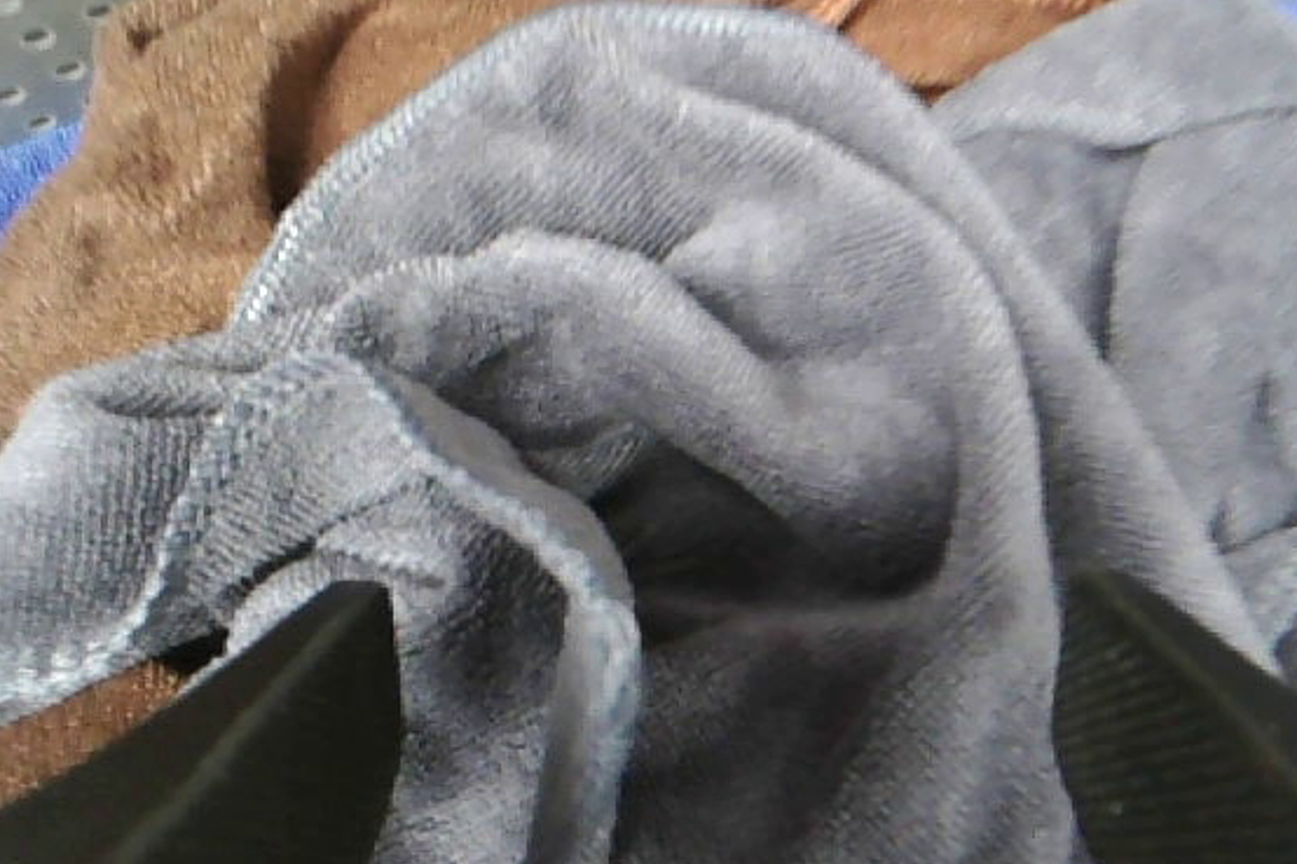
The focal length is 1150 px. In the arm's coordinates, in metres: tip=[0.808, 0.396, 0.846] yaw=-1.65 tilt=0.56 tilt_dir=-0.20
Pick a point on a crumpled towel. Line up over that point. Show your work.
Crumpled towel: pixel (755, 434)
Where the gripper would land: (700, 641)
Error right in the image: about 0.007 m
Error up in the image: about 0.028 m
Image right, in the arm's axes = (cos(yaw), sin(yaw)) = (cos(-1.65), sin(-1.65)) = (-0.079, -0.997)
Image up, in the arm's axes = (-sin(yaw), cos(yaw)) = (0.997, -0.079)
Move = error right * image right + error up * image up = 0.007 * (-0.079, -0.997) + 0.028 * (0.997, -0.079) = (0.027, -0.009) m
New position = tip + move = (0.808, 0.396) + (0.027, -0.009) = (0.835, 0.387) m
Length of the move = sqrt(0.027^2 + (-0.009)^2) = 0.028 m
Lined up to begin with (within 0.02 m)? 0.028 >= 0.02, so no
